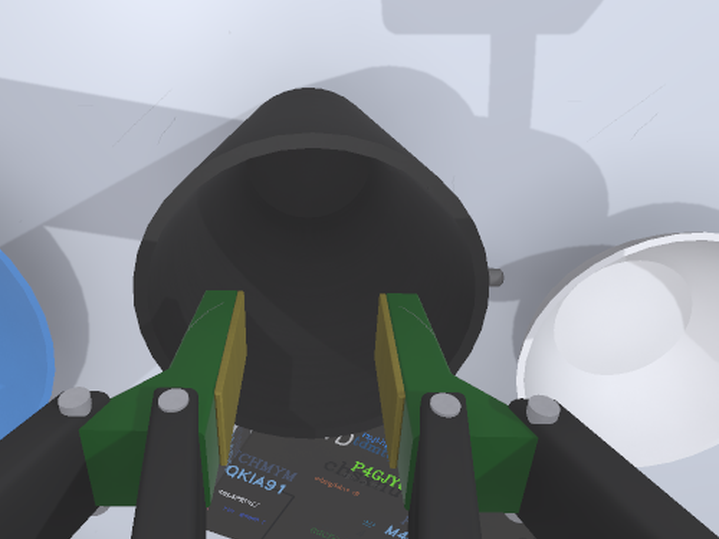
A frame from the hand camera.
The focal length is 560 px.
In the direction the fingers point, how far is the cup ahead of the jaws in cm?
Approx. 7.2 cm
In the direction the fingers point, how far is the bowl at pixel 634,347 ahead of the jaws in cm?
Approx. 10.4 cm
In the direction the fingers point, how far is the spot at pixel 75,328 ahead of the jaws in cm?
Approx. 10.3 cm
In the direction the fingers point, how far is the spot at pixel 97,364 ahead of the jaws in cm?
Approx. 10.2 cm
